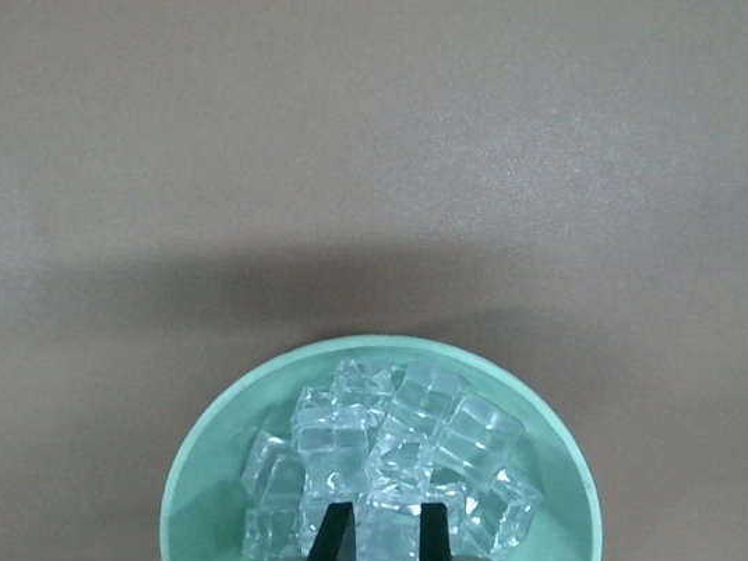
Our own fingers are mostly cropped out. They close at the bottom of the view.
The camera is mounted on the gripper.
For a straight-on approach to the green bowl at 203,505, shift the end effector 6.2 cm to the left and 0.2 cm up.
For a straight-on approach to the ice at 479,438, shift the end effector 3.1 cm to the right and 2.1 cm up.
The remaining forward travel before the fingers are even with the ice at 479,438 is 2.8 cm.
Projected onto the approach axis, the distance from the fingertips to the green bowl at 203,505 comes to 1.6 cm.
